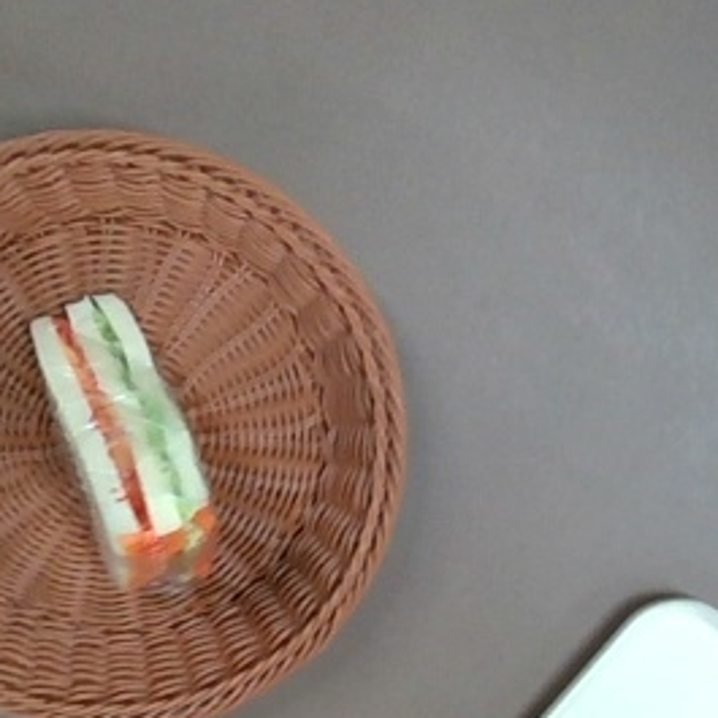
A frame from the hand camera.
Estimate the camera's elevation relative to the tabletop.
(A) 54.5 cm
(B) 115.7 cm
A
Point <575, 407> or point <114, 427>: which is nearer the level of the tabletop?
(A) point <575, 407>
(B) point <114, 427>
A
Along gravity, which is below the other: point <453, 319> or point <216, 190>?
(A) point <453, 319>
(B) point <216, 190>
A
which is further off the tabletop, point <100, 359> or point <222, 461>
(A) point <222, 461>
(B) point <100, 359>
B
